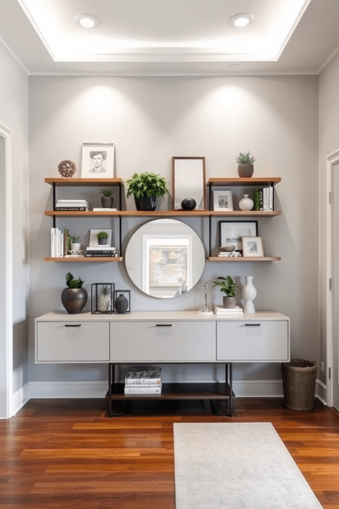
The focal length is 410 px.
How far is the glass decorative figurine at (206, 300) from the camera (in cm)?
361.9
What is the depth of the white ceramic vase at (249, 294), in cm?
347.1
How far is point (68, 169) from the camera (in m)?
3.426
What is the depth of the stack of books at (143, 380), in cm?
325.8
